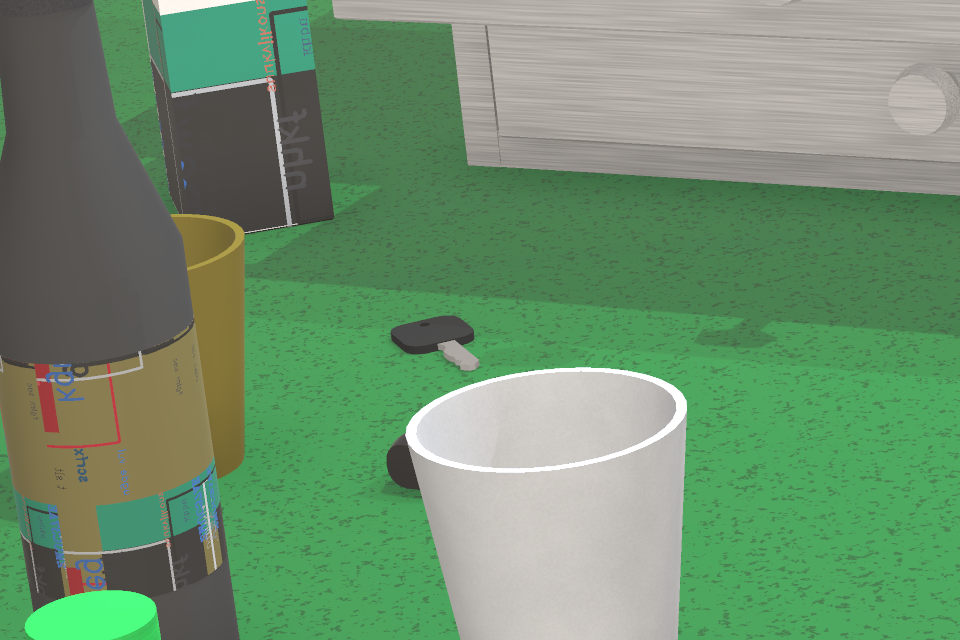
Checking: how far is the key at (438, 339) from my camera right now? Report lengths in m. 1.46
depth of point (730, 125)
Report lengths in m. 1.59
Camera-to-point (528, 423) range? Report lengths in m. 1.16
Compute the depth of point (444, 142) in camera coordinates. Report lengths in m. 1.71
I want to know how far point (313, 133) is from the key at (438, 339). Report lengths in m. 0.18
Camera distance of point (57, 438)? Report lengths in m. 1.15
